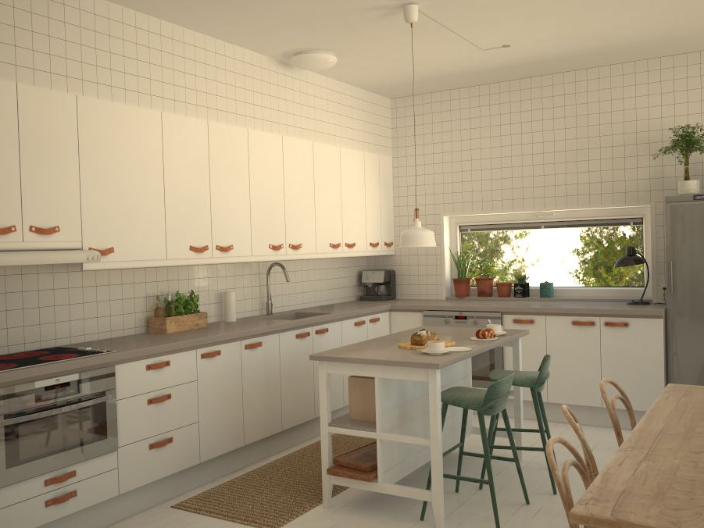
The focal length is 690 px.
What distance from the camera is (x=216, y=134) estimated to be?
4712 mm

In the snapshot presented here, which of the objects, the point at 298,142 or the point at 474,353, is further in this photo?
the point at 298,142

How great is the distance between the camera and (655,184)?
5529 mm

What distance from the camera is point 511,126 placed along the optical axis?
20.2 feet

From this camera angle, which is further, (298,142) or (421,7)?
(298,142)

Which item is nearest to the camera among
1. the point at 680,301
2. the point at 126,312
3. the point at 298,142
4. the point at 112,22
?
the point at 112,22

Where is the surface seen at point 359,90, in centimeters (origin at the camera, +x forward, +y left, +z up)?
(631, -7, 158)

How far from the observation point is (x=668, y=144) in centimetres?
546

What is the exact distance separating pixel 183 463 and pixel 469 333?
1.97 m

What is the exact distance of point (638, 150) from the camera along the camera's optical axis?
559 cm

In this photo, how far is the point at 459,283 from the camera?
6.43m

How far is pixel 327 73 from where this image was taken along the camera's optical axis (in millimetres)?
5753

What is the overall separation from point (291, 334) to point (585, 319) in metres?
2.26

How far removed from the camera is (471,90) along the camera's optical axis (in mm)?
6339

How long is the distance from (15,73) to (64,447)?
1.88m

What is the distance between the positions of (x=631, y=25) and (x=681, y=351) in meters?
2.34

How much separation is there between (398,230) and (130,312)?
3.03 m

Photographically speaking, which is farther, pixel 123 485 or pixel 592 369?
pixel 592 369

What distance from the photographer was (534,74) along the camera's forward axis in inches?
234

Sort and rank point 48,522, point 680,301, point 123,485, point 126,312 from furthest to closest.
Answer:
point 680,301, point 126,312, point 123,485, point 48,522

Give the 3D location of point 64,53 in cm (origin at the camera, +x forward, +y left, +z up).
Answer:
(374, 154, 113)

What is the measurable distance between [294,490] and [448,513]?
3.13ft

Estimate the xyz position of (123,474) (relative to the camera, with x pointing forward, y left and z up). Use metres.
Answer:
(3.75, 1.22, -1.13)
